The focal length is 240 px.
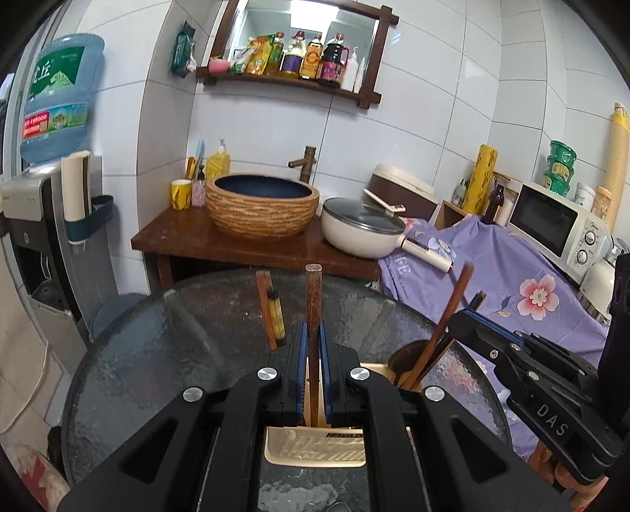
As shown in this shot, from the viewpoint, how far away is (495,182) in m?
0.854

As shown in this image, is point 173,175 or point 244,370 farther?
point 173,175

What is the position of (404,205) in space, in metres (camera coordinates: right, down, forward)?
(0.342, -0.228, 0.860)

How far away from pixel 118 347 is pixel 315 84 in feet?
3.258

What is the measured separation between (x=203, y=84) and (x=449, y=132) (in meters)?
1.167

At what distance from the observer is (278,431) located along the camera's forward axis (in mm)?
152

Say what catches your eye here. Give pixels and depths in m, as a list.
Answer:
- cream basket (315,453): 0.193 m
- brown-handled spoon (315,299): 0.113 m

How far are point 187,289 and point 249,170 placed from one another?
2.236 feet

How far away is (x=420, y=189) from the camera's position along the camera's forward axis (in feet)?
2.882

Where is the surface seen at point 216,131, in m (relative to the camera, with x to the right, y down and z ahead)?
(-0.418, -0.572, 0.858)

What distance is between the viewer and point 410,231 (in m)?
0.790

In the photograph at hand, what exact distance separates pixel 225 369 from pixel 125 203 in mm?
643

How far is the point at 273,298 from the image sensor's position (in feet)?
0.571

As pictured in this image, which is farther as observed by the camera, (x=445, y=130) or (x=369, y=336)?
(x=445, y=130)

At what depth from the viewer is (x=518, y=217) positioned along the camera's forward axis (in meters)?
0.727

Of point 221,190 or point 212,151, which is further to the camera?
point 212,151

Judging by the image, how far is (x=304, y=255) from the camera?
0.706 meters

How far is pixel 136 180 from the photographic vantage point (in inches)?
22.03
